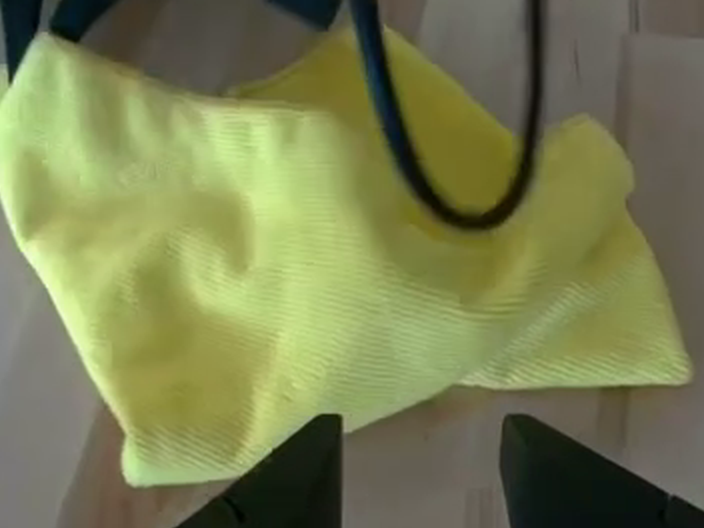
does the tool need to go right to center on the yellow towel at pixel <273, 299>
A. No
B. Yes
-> A
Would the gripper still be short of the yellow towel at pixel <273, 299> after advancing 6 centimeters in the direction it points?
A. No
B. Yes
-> B
